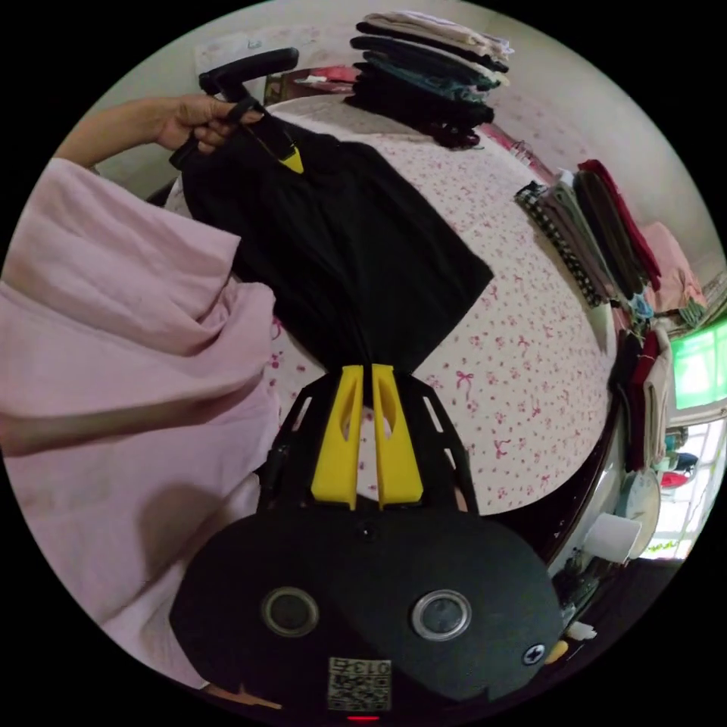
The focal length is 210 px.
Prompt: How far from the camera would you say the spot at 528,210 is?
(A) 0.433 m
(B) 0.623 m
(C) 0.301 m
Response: (A)

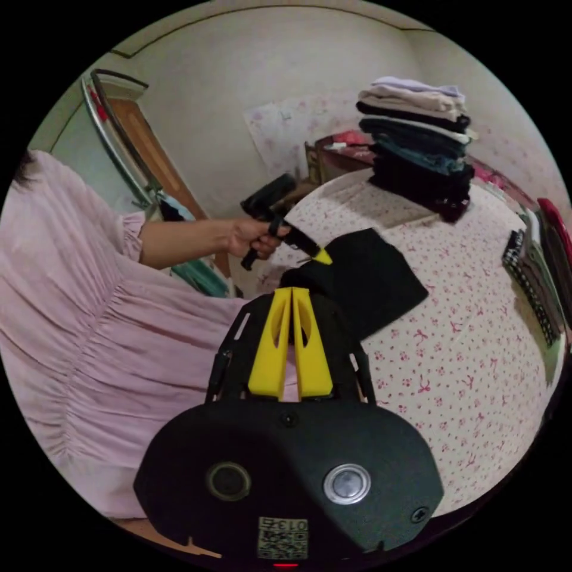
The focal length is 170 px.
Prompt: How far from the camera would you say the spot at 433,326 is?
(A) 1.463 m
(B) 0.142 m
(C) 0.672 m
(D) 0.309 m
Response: (D)

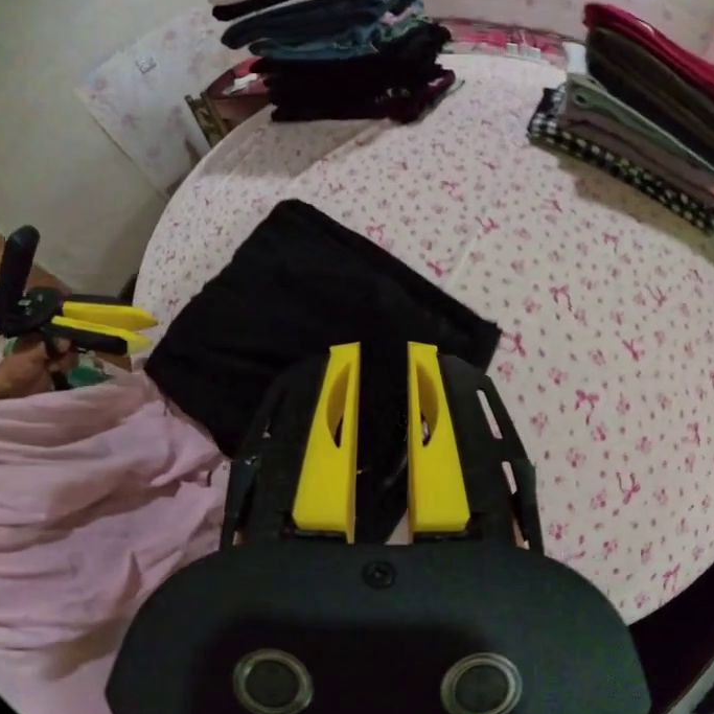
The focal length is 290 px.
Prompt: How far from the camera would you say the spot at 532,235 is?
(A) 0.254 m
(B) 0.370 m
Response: (B)

